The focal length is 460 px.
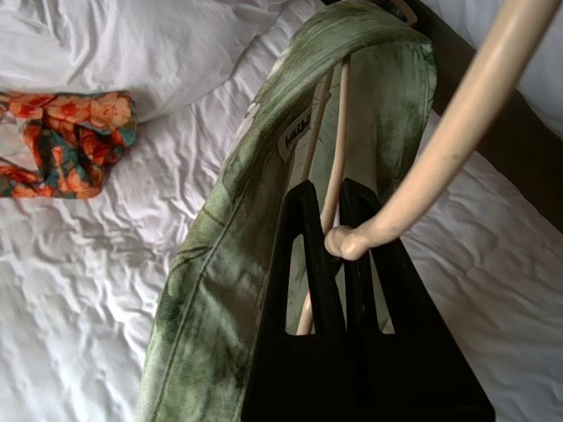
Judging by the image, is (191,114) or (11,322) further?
(191,114)

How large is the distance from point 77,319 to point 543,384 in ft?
2.737

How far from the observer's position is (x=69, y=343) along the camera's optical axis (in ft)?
2.771

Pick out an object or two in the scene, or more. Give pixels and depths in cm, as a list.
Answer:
- large white pillow (69,19): 95.9 cm
- orange-and-green patterned garment (37,142): 95.3 cm

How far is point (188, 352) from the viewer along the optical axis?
0.152 meters

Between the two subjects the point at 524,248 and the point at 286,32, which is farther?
the point at 286,32

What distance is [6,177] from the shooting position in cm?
102.3

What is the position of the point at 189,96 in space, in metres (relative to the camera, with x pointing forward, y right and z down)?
(1.123, -0.226, -0.278)

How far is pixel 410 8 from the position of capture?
172.3 centimetres

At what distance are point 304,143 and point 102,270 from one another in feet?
2.768

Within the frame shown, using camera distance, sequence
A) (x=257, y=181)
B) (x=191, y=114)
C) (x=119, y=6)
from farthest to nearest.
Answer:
(x=191, y=114)
(x=119, y=6)
(x=257, y=181)

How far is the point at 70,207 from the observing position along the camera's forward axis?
39.96 inches

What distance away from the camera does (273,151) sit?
16.7 cm

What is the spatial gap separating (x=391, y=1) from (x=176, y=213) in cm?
131.1

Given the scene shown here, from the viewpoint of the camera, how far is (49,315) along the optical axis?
0.875 metres

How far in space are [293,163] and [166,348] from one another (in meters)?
0.080

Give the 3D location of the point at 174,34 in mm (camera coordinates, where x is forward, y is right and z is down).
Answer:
(1039, -243, -398)

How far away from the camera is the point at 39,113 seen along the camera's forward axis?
97.9 centimetres
